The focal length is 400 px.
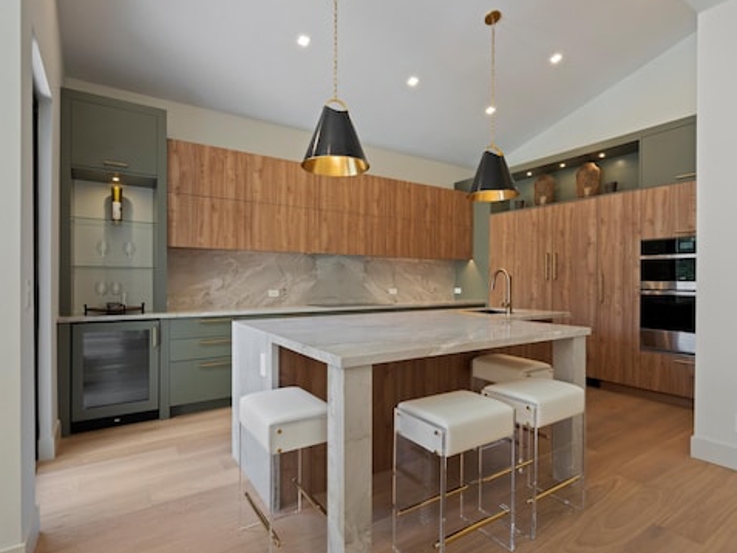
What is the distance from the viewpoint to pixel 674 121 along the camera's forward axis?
147 inches

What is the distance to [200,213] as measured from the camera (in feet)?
11.7

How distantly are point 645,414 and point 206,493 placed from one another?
341cm

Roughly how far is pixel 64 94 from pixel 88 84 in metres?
0.68

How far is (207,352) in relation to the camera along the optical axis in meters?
3.31

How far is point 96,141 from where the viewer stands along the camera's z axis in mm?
2984

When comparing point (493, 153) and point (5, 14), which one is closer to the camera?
point (5, 14)

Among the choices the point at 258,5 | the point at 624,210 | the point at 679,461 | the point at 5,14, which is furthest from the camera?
the point at 624,210

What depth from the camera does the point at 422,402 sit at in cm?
168

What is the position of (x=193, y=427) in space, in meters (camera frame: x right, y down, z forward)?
(-1.33, 1.15, 2.99)

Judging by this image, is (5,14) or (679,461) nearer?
(5,14)

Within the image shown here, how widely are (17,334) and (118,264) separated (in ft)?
7.15

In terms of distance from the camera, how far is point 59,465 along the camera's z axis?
7.69ft

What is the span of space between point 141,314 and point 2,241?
5.86ft

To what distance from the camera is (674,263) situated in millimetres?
3600

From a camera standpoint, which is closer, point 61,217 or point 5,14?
point 5,14

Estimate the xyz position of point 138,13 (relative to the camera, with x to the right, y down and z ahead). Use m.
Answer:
(-1.63, -1.85, 2.86)

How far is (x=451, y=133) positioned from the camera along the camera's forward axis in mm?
4978

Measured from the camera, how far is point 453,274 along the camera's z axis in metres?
5.92

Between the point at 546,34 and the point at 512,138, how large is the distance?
1622 millimetres

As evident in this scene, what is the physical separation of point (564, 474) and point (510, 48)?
3.51 meters

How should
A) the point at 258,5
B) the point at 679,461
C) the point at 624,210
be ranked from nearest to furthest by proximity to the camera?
the point at 679,461 → the point at 258,5 → the point at 624,210

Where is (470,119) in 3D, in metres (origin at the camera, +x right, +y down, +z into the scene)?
(1.18, -1.82, 4.77)
